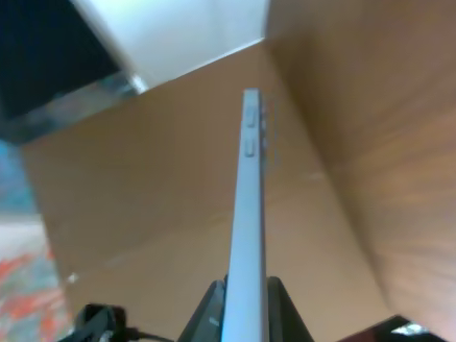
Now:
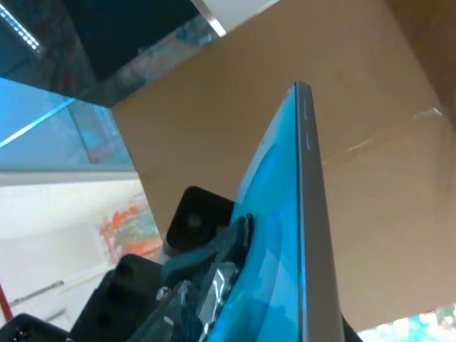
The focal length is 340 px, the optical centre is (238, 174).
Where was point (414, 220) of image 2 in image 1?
[303, 267]
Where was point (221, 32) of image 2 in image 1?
[141, 90]
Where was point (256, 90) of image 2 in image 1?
[171, 144]
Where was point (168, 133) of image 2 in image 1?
[80, 178]
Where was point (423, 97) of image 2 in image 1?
[310, 162]
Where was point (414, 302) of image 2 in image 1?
hidden
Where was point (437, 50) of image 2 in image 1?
[320, 127]
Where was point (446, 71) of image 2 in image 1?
[326, 144]
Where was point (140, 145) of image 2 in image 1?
[47, 188]
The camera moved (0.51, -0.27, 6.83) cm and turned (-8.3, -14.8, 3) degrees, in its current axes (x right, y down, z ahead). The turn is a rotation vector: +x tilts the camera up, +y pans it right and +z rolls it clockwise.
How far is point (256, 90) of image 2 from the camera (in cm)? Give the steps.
Match in image 1: (171, 144)
Lens distortion: small
Corrected for the turn = (171, 144) rotated by (8.3, 14.8, -3) degrees = (257, 95)
Disparity in y = 95 - 90 = 5 px, too small to triangulate
Depth ~ 81.2 cm
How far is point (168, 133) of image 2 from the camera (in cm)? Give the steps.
Match in image 1: (80, 178)
Lens distortion: small
Corrected for the turn = (80, 178) rotated by (8.3, 14.8, -3) degrees = (176, 135)
Disparity in x = 176 - 168 = 8 px, too small to triangulate
Depth ~ 88.6 cm
